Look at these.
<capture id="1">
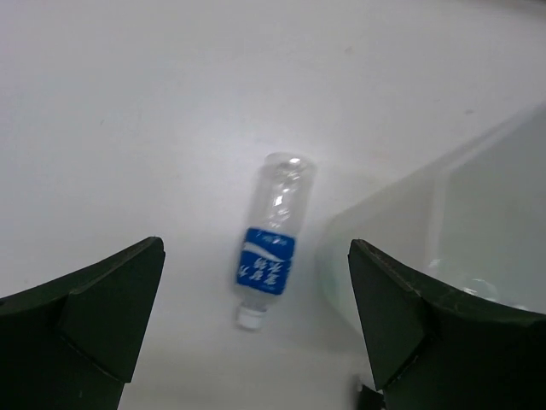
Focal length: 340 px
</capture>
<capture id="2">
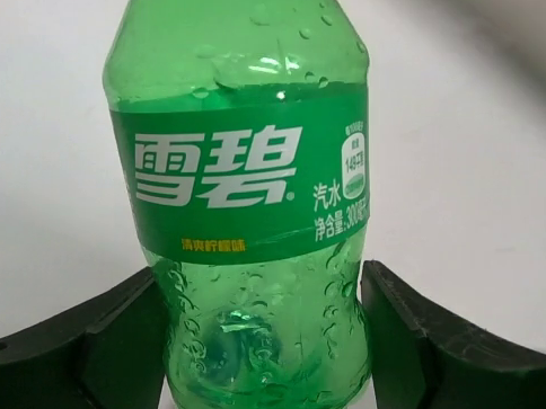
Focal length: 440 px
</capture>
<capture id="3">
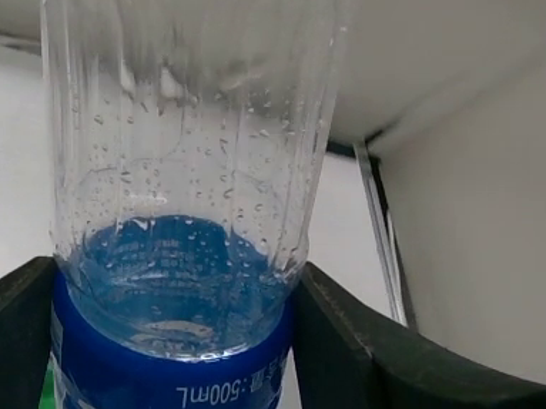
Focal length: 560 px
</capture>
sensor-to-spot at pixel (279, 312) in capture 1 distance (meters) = 0.433
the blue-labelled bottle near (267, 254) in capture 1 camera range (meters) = 0.378
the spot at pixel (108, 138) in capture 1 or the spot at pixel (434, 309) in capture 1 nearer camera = spot at pixel (434, 309) in capture 1
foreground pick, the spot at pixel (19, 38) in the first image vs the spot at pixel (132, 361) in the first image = spot at pixel (132, 361) in the first image
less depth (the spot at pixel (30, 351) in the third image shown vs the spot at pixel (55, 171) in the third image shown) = spot at pixel (30, 351) in the third image shown
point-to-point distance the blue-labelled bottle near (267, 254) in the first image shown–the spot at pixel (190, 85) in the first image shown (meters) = 0.249
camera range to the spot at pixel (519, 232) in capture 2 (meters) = 0.595
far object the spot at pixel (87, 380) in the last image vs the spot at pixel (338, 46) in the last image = spot at pixel (338, 46) in the last image
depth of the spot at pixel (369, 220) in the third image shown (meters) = 0.925
